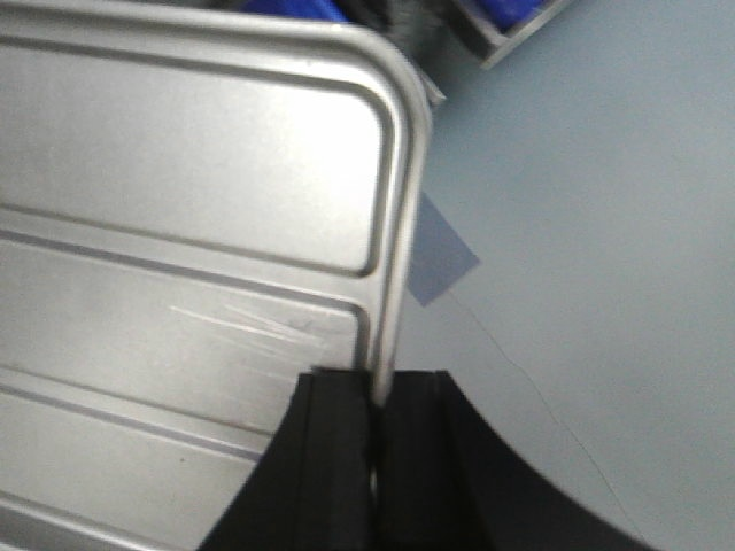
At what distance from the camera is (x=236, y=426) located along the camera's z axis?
0.142m

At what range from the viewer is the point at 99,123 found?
12.9cm

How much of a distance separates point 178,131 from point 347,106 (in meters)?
0.039

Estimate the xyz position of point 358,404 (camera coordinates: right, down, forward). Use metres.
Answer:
(-0.001, 0.026, 0.101)

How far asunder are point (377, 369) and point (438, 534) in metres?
0.040

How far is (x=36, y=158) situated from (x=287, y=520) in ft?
0.355

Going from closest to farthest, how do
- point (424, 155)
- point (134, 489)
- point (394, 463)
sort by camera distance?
point (394, 463)
point (424, 155)
point (134, 489)

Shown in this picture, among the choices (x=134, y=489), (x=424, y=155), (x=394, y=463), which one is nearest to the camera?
(x=394, y=463)

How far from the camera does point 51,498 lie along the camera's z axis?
162 millimetres

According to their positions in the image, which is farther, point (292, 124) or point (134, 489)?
point (134, 489)

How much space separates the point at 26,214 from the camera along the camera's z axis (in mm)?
139

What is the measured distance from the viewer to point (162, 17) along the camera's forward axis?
11.6 centimetres

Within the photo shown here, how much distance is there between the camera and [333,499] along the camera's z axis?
7.7 cm

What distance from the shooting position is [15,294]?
14.6 cm

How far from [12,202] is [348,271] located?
8.5 cm

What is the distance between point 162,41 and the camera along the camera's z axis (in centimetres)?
12.2

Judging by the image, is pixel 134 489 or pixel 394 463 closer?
pixel 394 463

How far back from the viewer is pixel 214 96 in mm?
122

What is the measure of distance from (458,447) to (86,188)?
4.08 inches

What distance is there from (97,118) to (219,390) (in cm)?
7.0

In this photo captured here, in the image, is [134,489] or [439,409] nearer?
[439,409]

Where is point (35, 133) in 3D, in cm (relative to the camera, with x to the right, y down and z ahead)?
(-7.7, -2.9, 13.3)

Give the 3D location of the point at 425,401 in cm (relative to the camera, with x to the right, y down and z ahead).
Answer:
(1.1, 2.6, 10.3)
